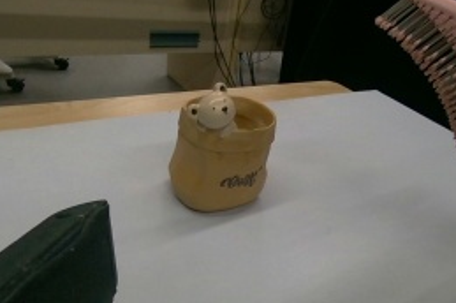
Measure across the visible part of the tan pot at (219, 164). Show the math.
True size ~ 7.3 cm
Edge pixels: (176, 146), (264, 162)
Size in pixels = sqrt((264 - 176)**2 + (162 - 146)**2) = 89 px
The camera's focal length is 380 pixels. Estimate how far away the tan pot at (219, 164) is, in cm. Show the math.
Depth = focal length * true size / size in pixels = 380 * 7.3 / 89 = 31.2 cm
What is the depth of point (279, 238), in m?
0.32
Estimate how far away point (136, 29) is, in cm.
142.0
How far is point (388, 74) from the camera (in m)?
1.56
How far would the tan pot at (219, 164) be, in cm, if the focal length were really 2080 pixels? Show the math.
Depth = focal length * true size / size in pixels = 2080 * 7.3 / 89 = 170.6 cm
